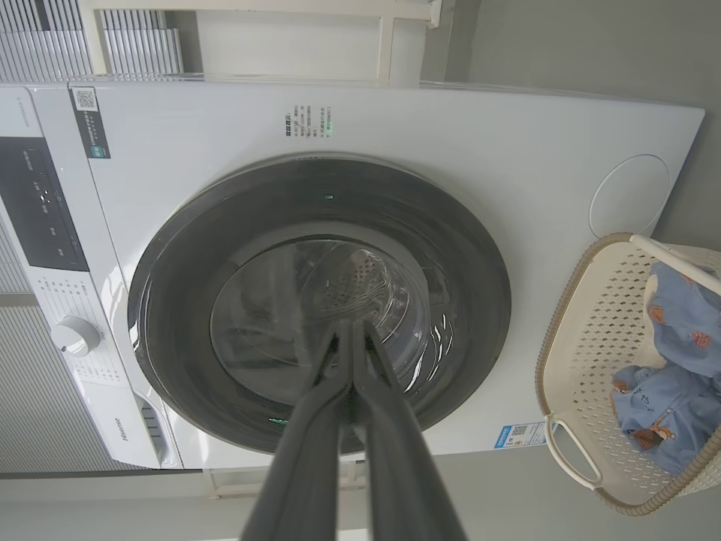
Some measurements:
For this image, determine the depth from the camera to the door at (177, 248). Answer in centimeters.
Maybe 37.9 centimeters.
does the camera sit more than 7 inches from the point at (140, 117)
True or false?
true
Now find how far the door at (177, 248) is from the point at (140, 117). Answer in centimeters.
About 13.2 centimeters apart.
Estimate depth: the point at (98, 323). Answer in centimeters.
Around 46.2 centimeters.
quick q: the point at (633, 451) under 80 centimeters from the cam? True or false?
true
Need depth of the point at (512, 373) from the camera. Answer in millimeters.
Around 598 millimeters.
